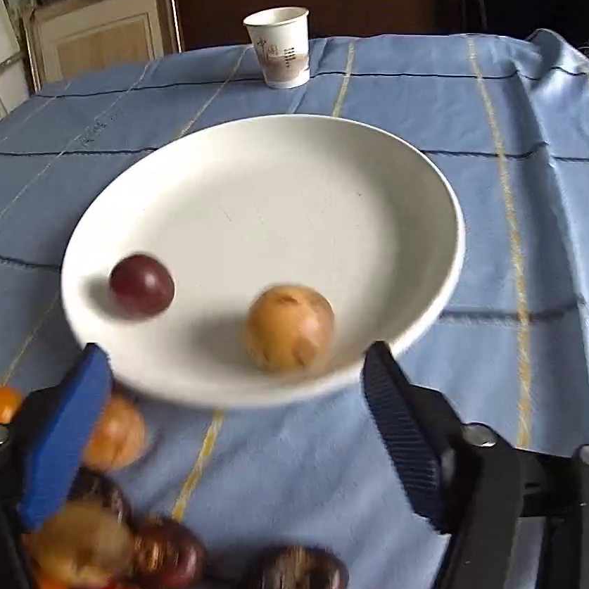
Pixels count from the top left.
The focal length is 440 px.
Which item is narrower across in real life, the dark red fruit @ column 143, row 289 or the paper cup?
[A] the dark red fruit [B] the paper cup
[A]
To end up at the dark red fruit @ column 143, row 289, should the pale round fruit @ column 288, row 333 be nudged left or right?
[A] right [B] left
[B]
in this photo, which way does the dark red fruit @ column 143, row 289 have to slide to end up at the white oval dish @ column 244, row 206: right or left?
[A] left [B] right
[B]
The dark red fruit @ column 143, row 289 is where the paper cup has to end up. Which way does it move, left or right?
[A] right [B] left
[B]
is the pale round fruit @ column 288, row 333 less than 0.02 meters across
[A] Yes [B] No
[B]
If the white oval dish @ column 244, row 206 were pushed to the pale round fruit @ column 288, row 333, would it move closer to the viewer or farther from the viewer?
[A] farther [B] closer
[B]
